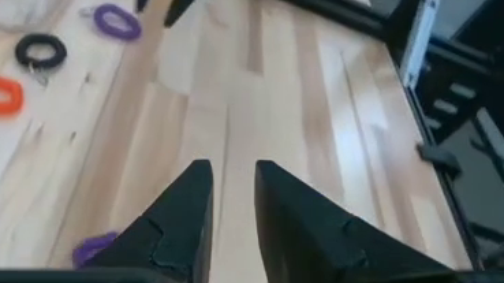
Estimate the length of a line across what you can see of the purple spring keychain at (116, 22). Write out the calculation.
True size ≈ 6.0 cm
Edge pixels: (94, 9), (139, 36)
Apparent size = √((139 − 94)² + (36 − 9)²) = 52 px
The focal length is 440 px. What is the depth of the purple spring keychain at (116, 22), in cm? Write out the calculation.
Distance from the camera = focal length × true size / apparent size = 440 × 6.0 / 52 = 50.8 cm
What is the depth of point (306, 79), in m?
0.589
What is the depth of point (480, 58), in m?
0.795
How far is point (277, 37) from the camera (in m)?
0.638
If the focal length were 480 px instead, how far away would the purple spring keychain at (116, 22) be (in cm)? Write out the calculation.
Distance from the camera = focal length × true size / apparent size = 480 × 6.0 / 52 = 55.4 cm
